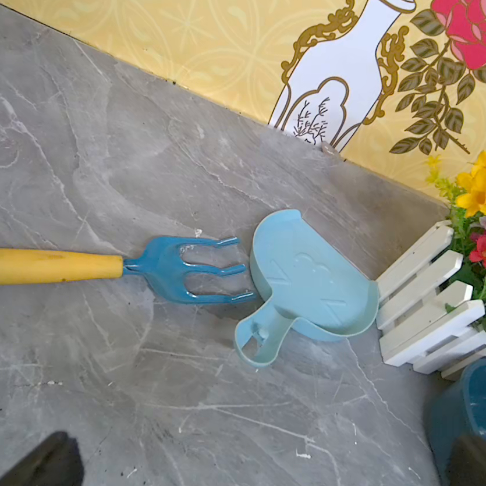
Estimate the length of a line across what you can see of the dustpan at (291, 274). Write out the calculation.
Actual size: about 13.4 cm
Edge pixels: (270, 214), (314, 339)
Size in pixels = sqrt((314 - 270)^2 + (339 - 214)^2) = 133 px
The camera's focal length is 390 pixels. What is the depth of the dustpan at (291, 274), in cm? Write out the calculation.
Distance from the camera = focal length * actual size / size in pixels = 390 * 13.4 / 133 = 39.3 cm
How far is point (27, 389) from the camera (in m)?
0.260
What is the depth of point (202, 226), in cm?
40.2
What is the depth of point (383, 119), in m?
0.574
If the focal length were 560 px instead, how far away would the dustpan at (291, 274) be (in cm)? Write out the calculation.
Distance from the camera = focal length * actual size / size in pixels = 560 * 13.4 / 133 = 56.4 cm
